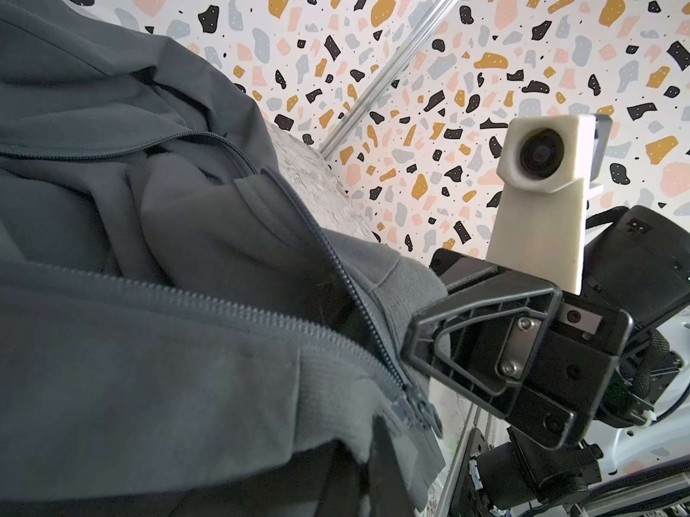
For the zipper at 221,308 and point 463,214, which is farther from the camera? That's point 463,214.
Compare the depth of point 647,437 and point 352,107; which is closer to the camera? Point 647,437 is nearer the lens.
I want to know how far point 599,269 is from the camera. Roughly 0.175 m from the viewpoint.
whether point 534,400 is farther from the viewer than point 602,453 No
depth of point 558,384 That's 0.129 m.
